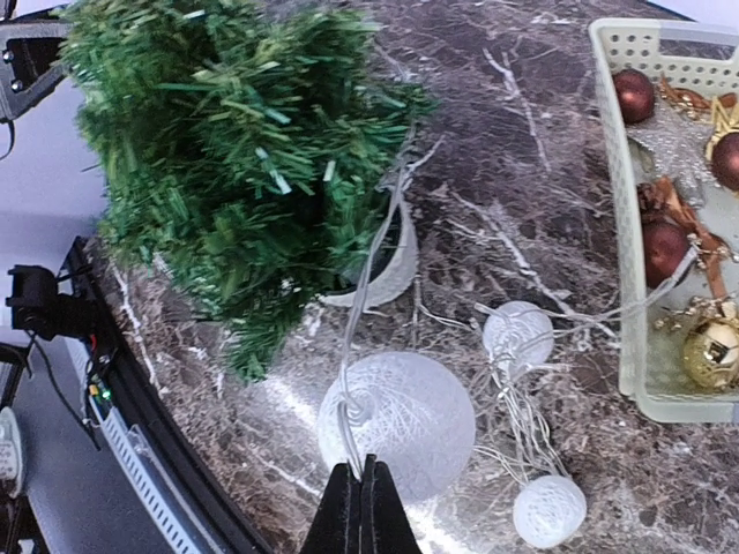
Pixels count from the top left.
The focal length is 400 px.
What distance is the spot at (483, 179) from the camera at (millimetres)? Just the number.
326
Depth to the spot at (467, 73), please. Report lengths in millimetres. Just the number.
362
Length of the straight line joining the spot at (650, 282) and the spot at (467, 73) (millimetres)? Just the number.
271
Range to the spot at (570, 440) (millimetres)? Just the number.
243
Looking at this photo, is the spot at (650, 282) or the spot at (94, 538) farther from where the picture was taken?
spot at (94, 538)
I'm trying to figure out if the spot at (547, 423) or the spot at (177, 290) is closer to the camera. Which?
spot at (547, 423)
